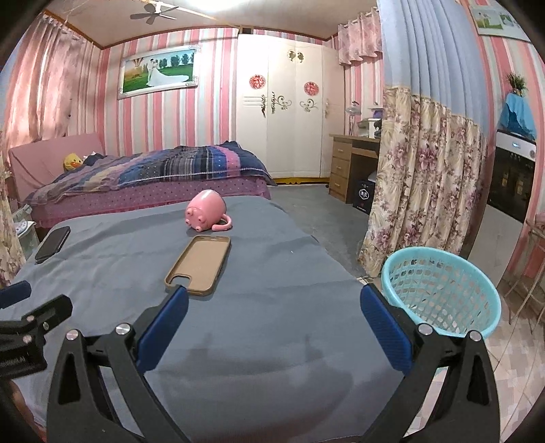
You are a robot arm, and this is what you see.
1. Which would the camera see as farther away: the table seen at column 273, row 307 or the floral curtain seen at column 426, row 177?
A. the floral curtain
B. the table
A
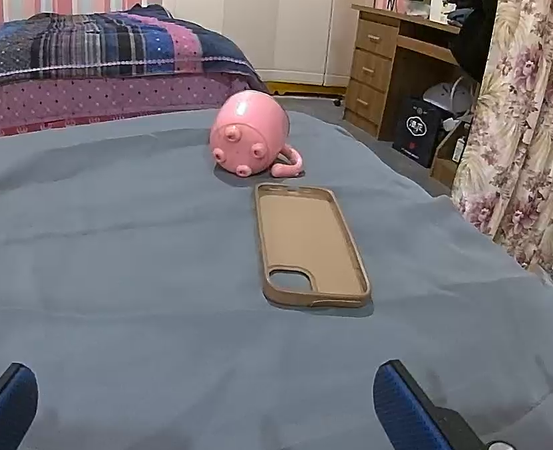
2. Which would the camera see as farther away: pixel column 76, row 376 or the pink pig-shaped mug seen at column 248, row 141?
A. pixel column 76, row 376
B. the pink pig-shaped mug seen at column 248, row 141
B
